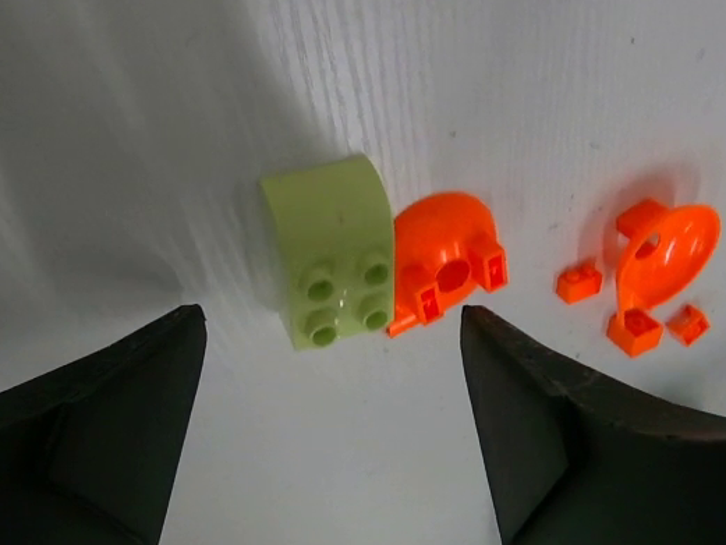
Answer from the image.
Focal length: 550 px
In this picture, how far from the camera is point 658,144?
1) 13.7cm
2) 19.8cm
2)
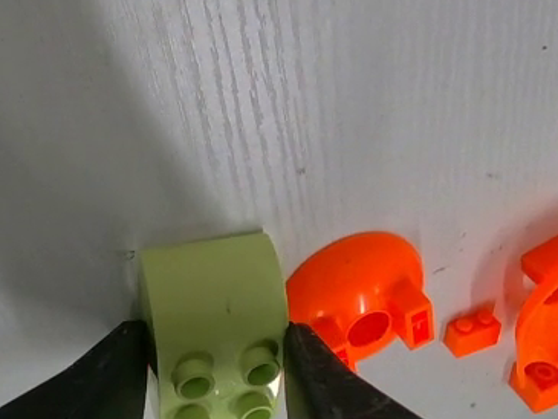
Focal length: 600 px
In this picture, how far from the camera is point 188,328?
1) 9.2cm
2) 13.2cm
2)
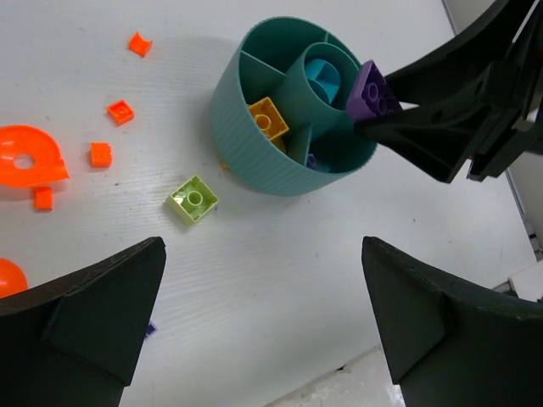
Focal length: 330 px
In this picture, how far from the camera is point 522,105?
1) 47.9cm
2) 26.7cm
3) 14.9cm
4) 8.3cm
3)
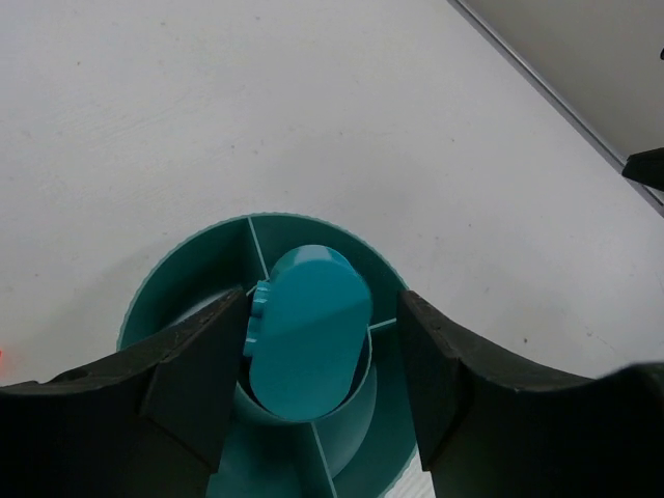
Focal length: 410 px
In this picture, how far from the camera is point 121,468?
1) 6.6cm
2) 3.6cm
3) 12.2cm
1)
